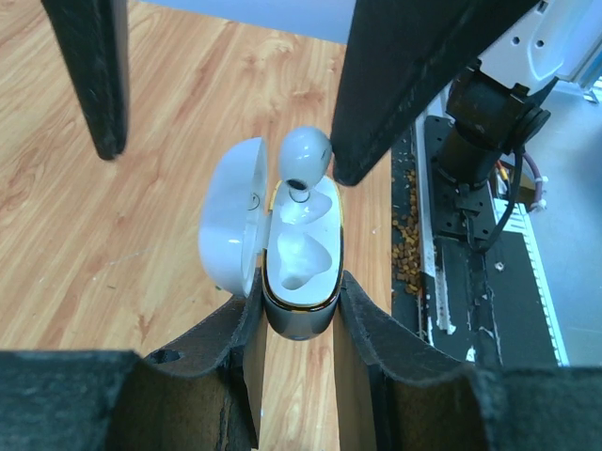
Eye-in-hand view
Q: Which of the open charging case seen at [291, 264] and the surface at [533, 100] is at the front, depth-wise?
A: The open charging case seen at [291, 264]
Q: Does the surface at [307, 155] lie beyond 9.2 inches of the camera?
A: No
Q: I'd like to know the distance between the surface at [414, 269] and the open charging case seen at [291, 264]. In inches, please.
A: 12.8 inches
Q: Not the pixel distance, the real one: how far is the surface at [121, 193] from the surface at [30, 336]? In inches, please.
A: 6.0 inches
